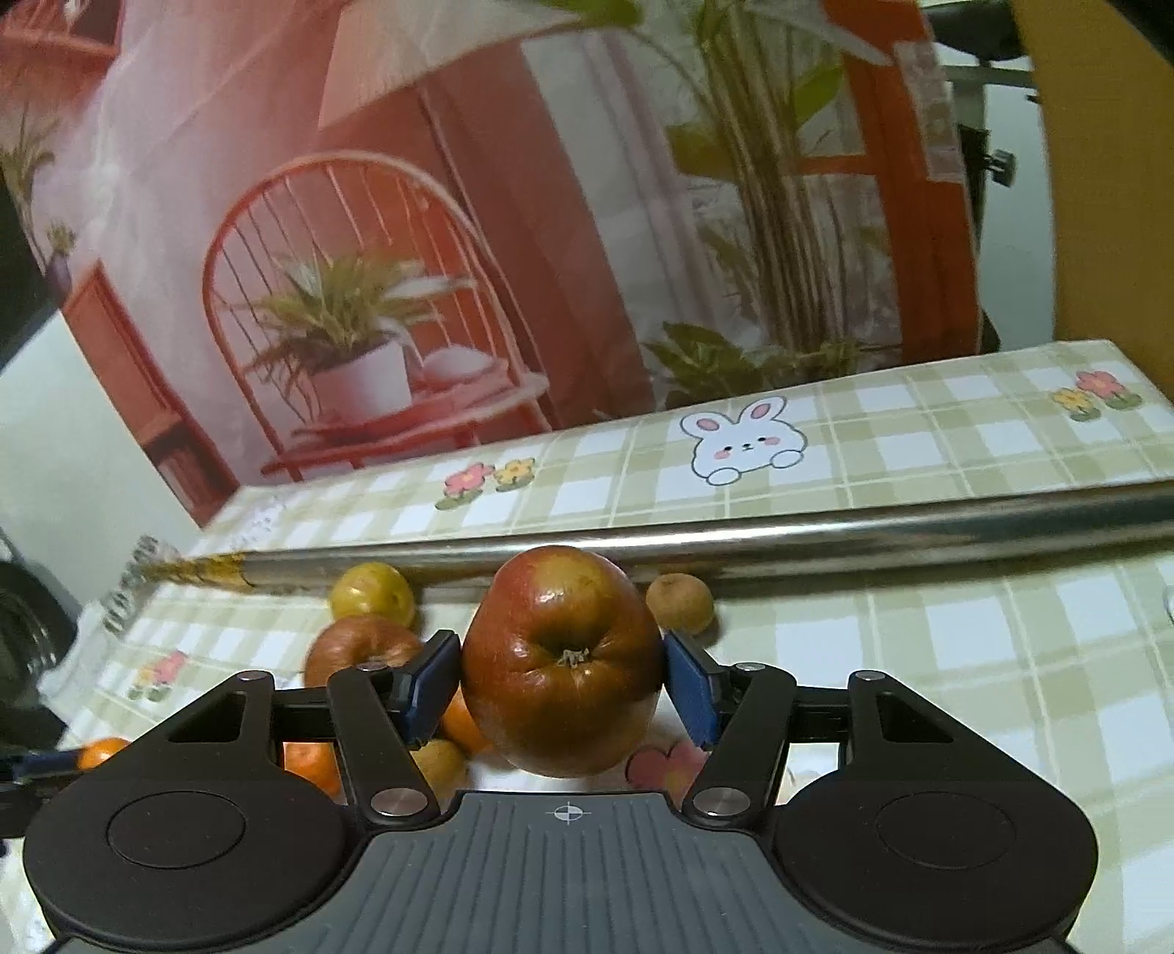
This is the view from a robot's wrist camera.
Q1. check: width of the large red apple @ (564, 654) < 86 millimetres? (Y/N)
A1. Y

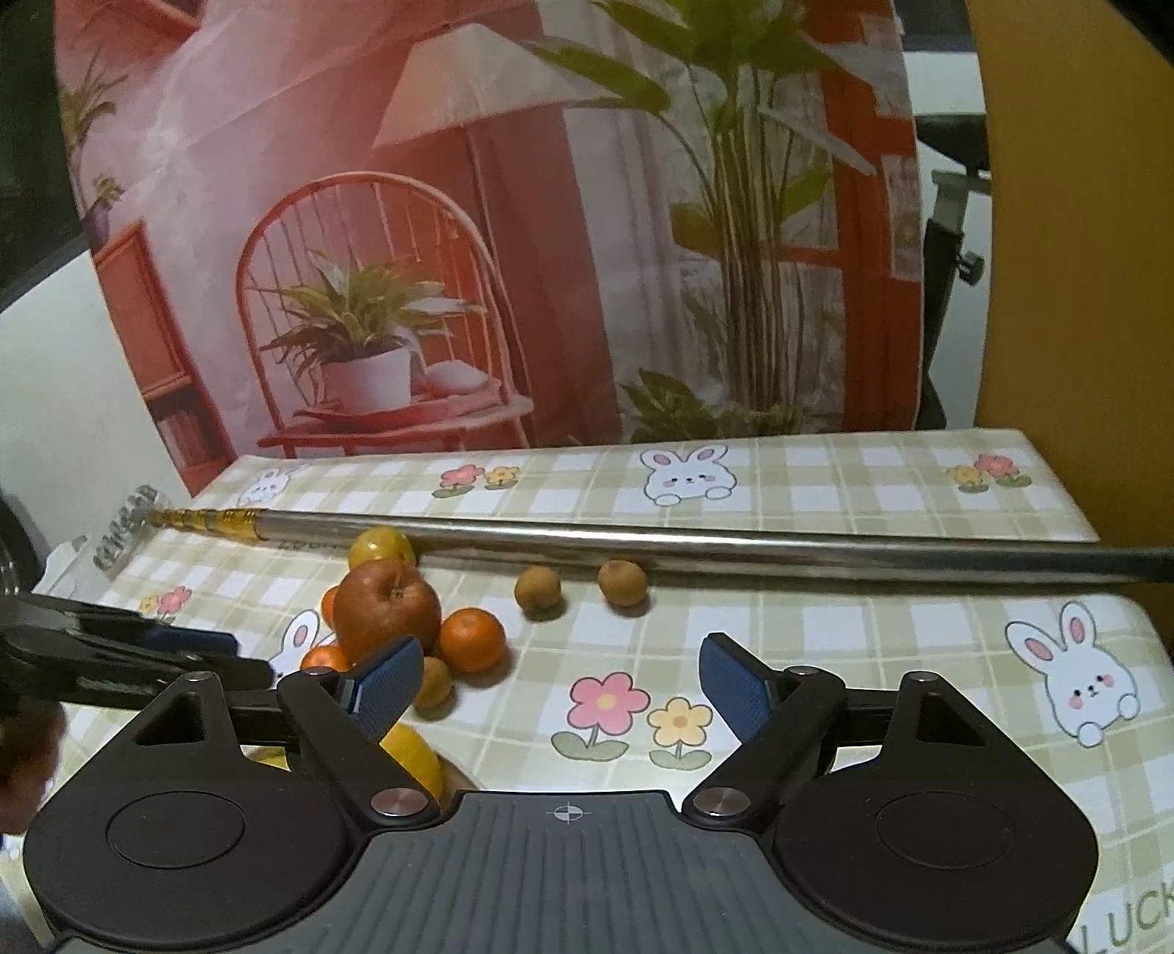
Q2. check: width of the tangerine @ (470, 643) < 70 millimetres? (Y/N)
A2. Y

